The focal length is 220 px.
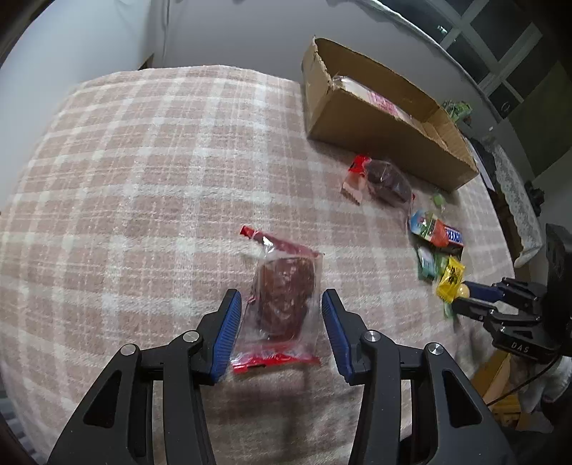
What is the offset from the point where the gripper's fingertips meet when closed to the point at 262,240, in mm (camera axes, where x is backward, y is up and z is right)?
(-12, 33, -12)

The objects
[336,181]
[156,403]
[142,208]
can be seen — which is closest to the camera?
[156,403]

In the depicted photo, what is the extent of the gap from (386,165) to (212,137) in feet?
0.507

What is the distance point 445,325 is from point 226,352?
21.0cm

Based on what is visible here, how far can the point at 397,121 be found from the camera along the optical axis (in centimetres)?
15.5

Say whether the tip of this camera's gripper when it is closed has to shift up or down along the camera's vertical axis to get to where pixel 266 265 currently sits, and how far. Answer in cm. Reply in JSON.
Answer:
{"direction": "up", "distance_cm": 2.0}

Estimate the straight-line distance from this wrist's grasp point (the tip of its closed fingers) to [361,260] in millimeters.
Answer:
70

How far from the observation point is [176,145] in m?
0.150

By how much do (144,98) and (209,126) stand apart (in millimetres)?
90

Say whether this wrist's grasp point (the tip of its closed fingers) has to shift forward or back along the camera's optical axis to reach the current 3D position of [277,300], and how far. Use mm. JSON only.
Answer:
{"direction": "back", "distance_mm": 22}

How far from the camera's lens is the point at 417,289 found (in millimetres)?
167

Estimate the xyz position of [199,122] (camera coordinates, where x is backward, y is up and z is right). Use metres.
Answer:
(-0.165, 0.101, -0.072)

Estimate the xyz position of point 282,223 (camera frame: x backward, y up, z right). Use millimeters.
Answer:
(-152, 10, 1)

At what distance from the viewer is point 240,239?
138 mm

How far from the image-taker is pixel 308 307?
11.4 cm

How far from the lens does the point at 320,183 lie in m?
0.177

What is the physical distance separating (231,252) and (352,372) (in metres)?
0.097

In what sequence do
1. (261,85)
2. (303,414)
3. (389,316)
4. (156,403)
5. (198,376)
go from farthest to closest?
(261,85)
(389,316)
(303,414)
(156,403)
(198,376)

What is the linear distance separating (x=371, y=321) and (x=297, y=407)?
79 millimetres

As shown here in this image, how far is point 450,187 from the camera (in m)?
0.242

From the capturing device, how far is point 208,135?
16.2cm

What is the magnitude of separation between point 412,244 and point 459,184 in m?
0.156

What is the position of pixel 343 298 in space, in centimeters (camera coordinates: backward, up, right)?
(-14.3, -4.2, 4.2)

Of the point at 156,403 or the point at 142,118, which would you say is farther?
the point at 142,118

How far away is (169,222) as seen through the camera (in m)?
0.128

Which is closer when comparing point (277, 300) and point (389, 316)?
point (277, 300)

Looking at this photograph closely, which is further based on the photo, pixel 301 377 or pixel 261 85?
pixel 261 85
